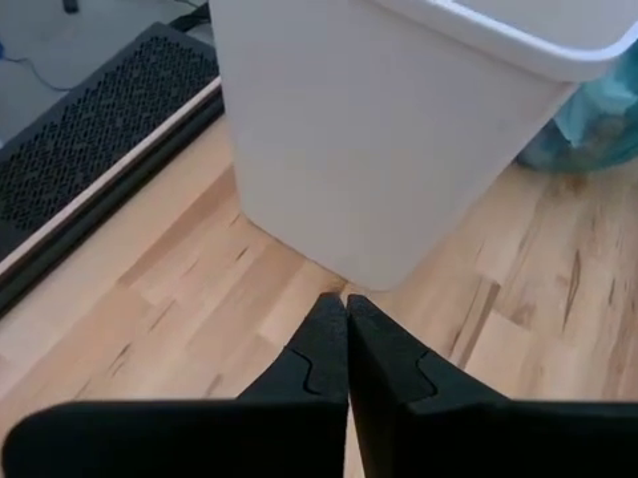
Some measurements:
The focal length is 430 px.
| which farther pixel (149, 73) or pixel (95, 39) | pixel (95, 39) |
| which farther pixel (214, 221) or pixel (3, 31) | pixel (3, 31) |
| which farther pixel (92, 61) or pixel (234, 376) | pixel (92, 61) |
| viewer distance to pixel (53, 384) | 34 cm |
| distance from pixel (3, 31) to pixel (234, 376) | 197 cm |
